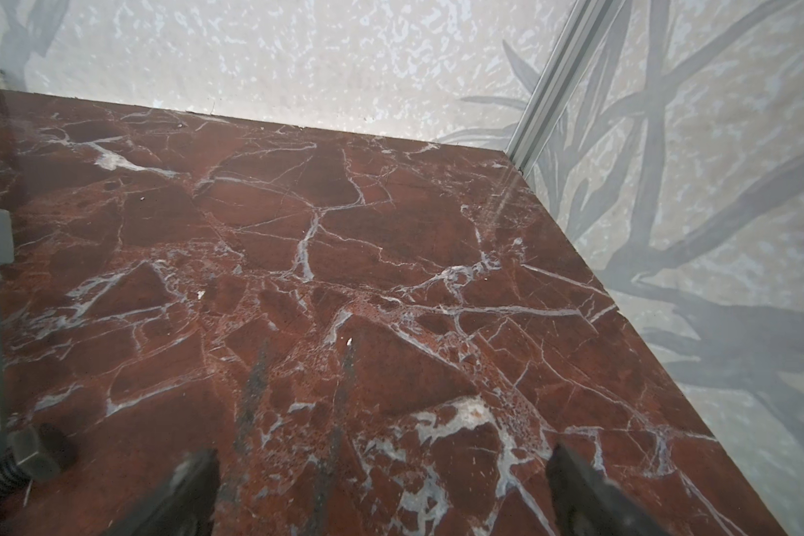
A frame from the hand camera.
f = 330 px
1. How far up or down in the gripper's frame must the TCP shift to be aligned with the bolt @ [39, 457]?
0.035 m down
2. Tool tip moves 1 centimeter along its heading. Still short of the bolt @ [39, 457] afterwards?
yes
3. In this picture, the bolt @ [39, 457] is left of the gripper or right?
left
